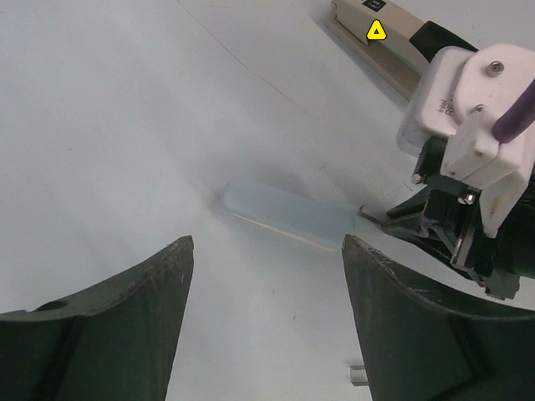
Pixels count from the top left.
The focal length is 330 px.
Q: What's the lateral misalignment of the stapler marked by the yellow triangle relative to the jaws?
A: 9.4 centimetres to the right
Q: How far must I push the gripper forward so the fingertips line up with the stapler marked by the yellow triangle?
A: 21.1 centimetres
